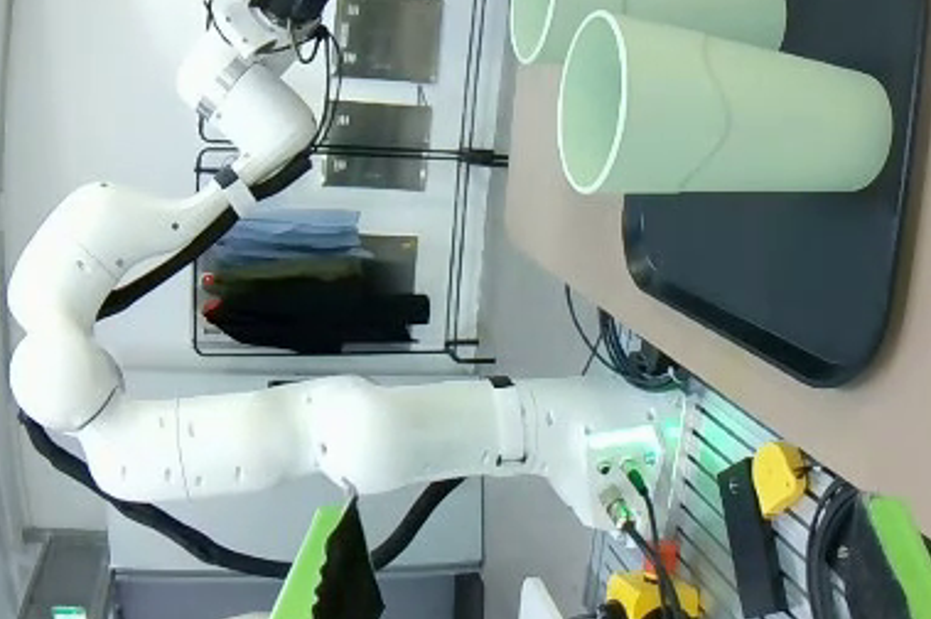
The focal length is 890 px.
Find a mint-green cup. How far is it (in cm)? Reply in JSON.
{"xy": [671, 109], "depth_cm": 38.6}
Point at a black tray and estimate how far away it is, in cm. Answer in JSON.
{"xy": [787, 273], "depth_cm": 53.6}
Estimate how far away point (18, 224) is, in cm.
371.2
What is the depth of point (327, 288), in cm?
417.8
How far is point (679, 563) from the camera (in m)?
0.950
